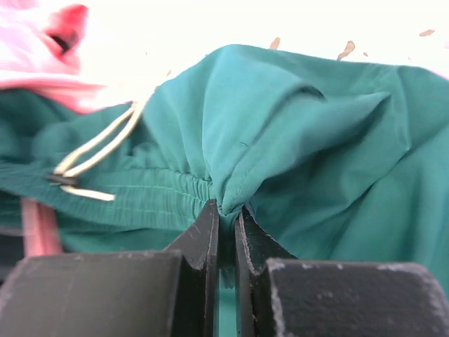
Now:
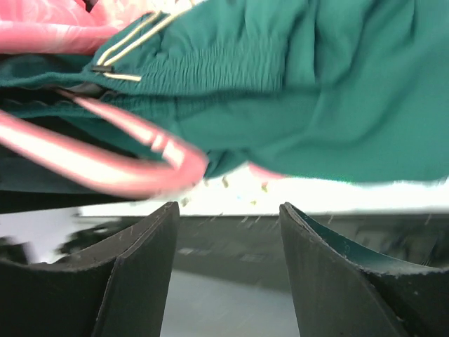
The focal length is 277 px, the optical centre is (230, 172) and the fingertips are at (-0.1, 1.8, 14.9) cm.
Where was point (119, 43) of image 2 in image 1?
[90, 143]
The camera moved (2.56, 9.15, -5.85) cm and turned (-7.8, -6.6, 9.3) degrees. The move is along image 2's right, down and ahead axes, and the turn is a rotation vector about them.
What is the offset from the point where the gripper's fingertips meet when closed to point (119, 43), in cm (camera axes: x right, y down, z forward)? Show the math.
In image 1: (90, 143)
Lens distortion: small
With the camera's turn undone = (90, 143) rotated by (7.8, 6.6, -9.3) degrees = (120, 127)
Parallax in y = 127 - 43 = 84 px
Pixels from centre = 127 - 172 = -45 px
Depth = (focal length * move down - pixels from centre * move ahead) / parallax = (277 * 9.15 - (-45) * (-5.85)) / 84 = (2534.55 - 263.25) / 84 = 2271.3 / 84 = 27.0 cm
Right of the camera ~ -10.9 cm
Down from the camera ~ -12.8 cm
From the fingertips = (right, down, depth) - fingertips = (-10.9, -12.8, 27.0) - (-0.1, 1.8, 14.9) = (-10.8, -14.6, 12.1) cm
Would the fingertips close on that exact spot? no
